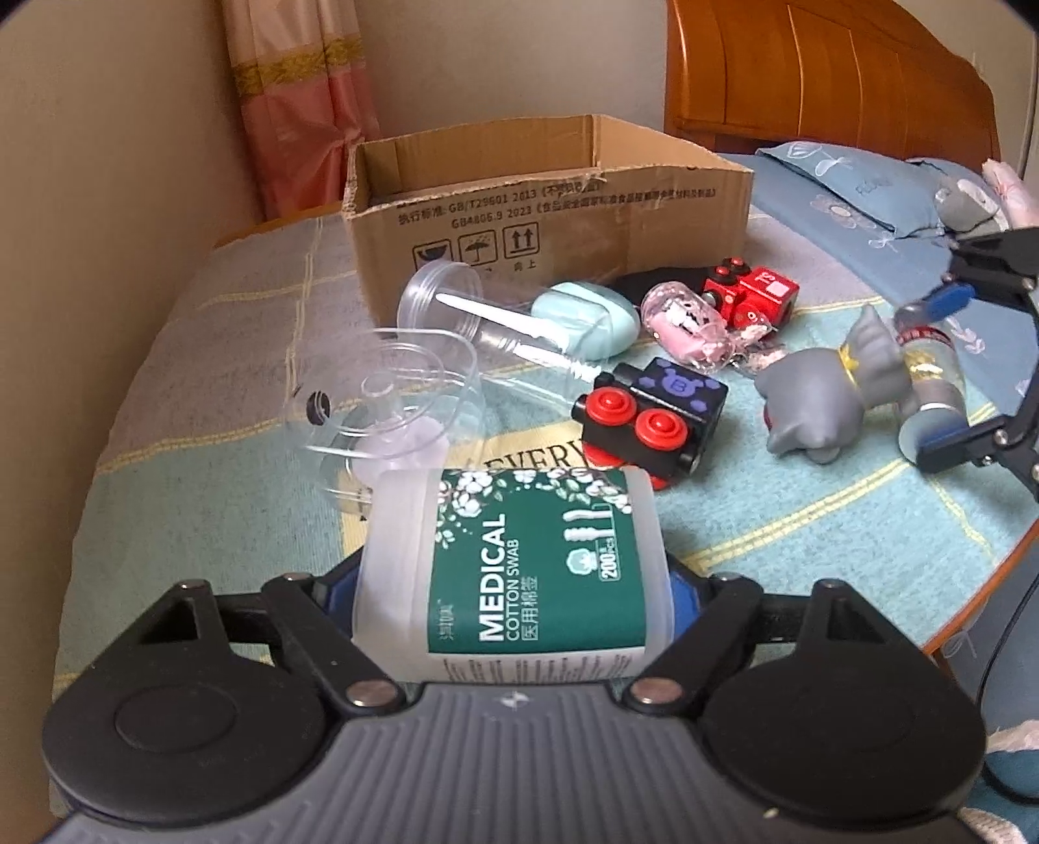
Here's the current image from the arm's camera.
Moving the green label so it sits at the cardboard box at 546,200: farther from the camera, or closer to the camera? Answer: farther
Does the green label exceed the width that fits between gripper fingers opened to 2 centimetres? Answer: Yes
